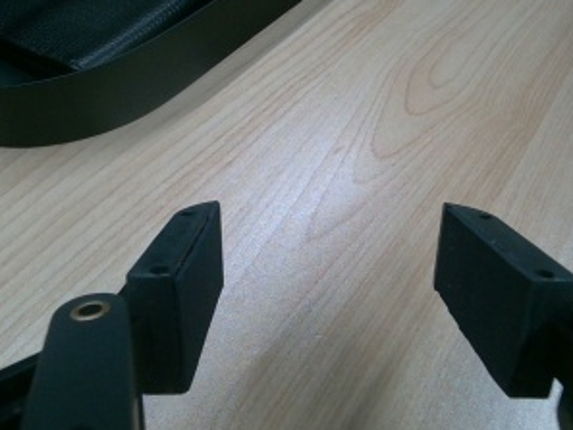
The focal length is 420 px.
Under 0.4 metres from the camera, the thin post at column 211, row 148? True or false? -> I don't see the thin post anywhere in the frame.
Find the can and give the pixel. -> I can't tell, because I don't see any can.
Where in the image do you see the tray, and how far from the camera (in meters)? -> column 76, row 99, 0.162 metres
